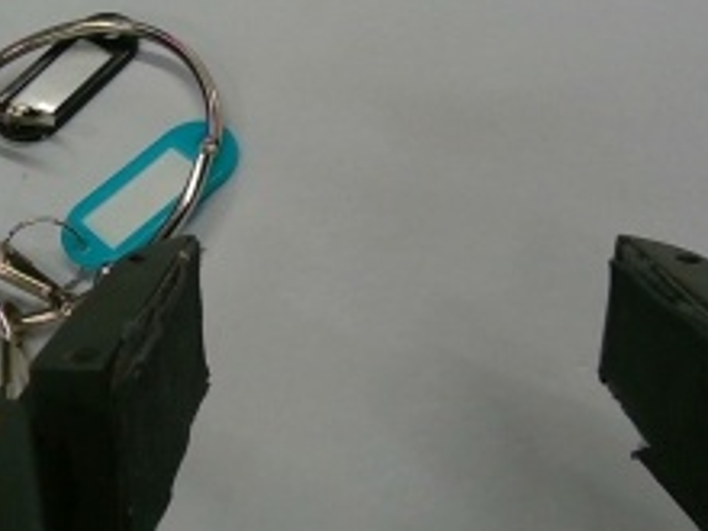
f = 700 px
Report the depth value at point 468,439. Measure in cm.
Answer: 13.1 centimeters.
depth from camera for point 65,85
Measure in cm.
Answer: 18.9 centimeters.
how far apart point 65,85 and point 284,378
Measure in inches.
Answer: 4.3 inches.
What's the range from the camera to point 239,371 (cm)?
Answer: 14.4 centimeters.
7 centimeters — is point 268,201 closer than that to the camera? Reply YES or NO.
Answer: NO.
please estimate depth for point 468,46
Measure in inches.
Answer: 6.9 inches.
